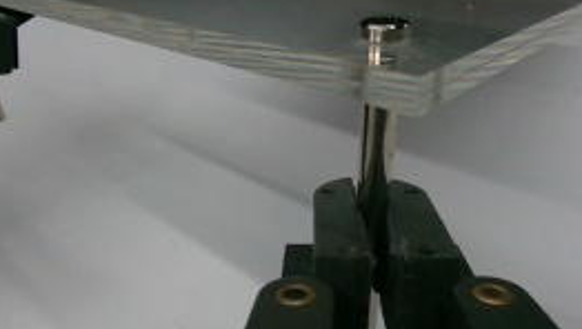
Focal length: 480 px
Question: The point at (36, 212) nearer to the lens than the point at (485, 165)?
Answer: No

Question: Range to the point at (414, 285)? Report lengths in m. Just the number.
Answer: 0.072

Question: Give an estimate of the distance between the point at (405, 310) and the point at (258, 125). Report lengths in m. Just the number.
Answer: 0.231

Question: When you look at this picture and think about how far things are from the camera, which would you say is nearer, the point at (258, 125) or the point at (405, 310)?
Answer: point at (405, 310)

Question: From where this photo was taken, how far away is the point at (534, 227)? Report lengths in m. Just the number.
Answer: 0.194

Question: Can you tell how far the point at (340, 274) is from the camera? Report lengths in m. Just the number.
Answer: 0.075

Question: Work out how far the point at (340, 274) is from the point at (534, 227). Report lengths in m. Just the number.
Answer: 0.152

